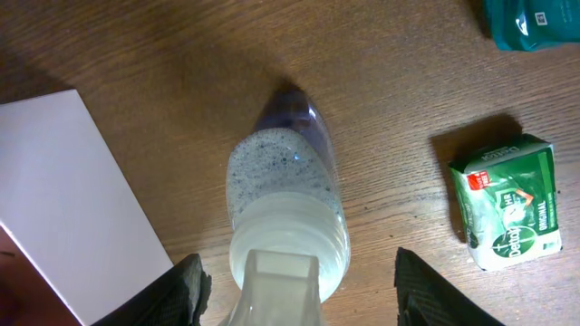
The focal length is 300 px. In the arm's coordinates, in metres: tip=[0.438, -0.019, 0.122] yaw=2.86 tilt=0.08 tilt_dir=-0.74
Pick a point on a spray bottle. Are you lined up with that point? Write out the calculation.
Spray bottle: at (283, 172)
Going straight down, the gripper lands at: (286, 270)
Offset right in the picture ≈ -0.004 m
Offset up in the picture ≈ 0.022 m
Picture right, in the arm's axes = (cos(yaw), sin(yaw)) = (cos(2.86), sin(2.86)) = (-0.961, 0.278)
Picture up, in the arm's axes = (-sin(yaw), cos(yaw)) = (-0.278, -0.961)
Move = offset right × picture right + offset up × picture up = -0.004 × (-0.961, 0.278) + 0.022 × (-0.278, -0.961) = (-0.002, -0.022) m
Target = tip + move = (0.438, -0.019) + (-0.002, -0.022) = (0.436, -0.041) m
Distance to move = √((-0.002)² + (-0.022)²) = 0.022 m
Lined up (within 0.02 m)? 0.022 ≥ 0.02, so no
